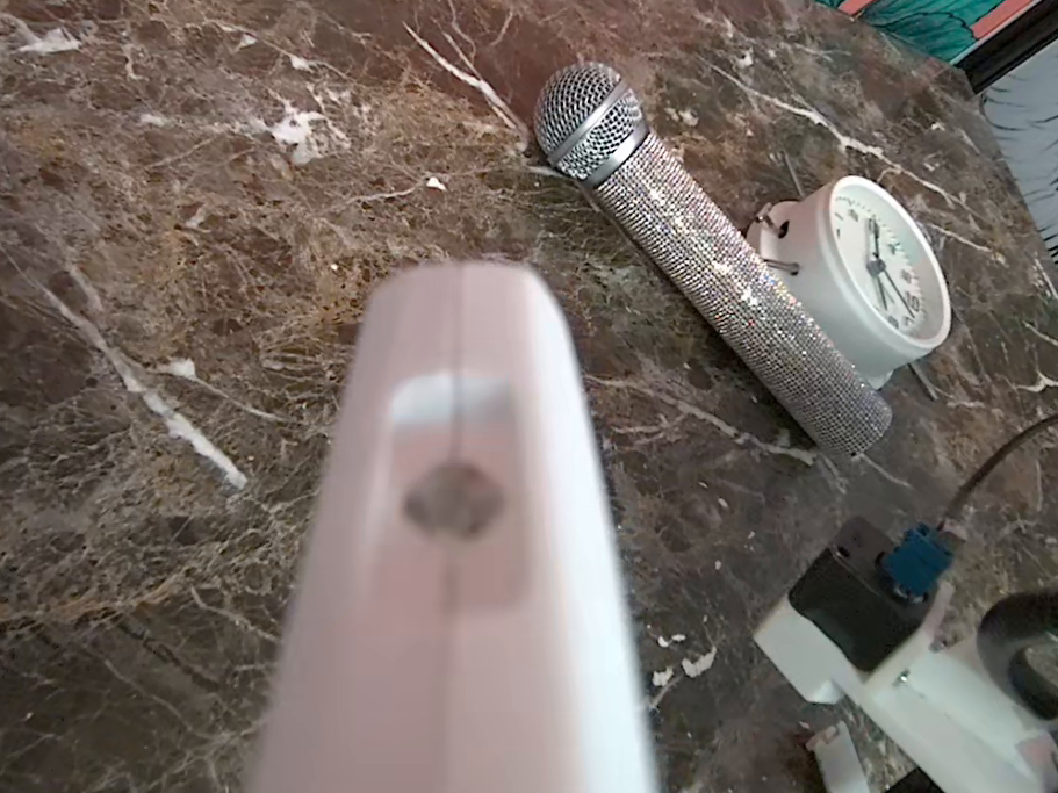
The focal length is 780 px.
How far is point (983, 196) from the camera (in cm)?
68.5
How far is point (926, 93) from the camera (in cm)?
71.0
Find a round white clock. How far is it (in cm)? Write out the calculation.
Location: (842, 244)
Edges: (803, 198), (932, 349)
Apparent size = sqrt((932 - 803)^2 + (349 - 198)^2) = 199 px
Physical size ≈ 10.5 cm
Distance = focal length * physical size / apparent size = 780 * 10.5 / 199 = 41.2 cm
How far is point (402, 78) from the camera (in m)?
0.369
